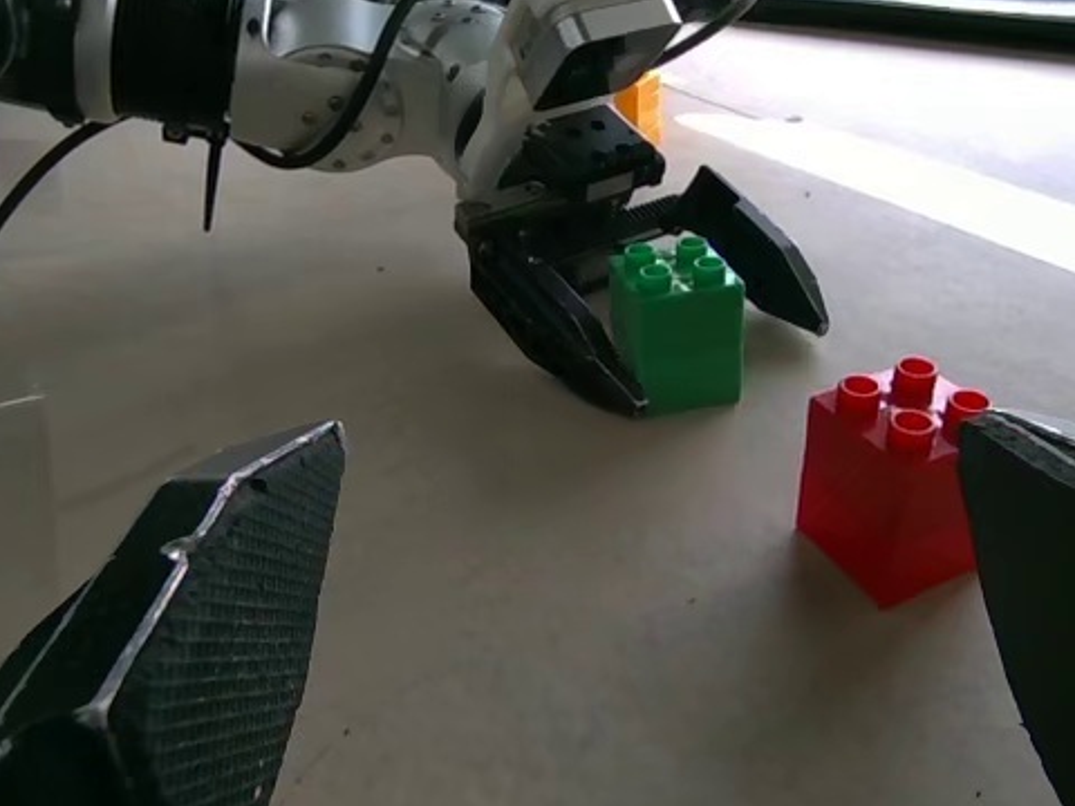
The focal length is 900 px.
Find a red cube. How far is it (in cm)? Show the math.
Position in the image: (896, 478)
Endpoints: (880, 607), (901, 360)
Size in pixels = √((901 - 880)² + (607 - 360)²) = 248 px
Real size ≈ 5.2 cm
Depth = focal length × real size / size in pixels = 900 × 5.2 / 248 = 18.9 cm
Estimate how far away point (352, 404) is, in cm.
26.5
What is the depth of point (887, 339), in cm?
28.6
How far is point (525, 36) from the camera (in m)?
0.26
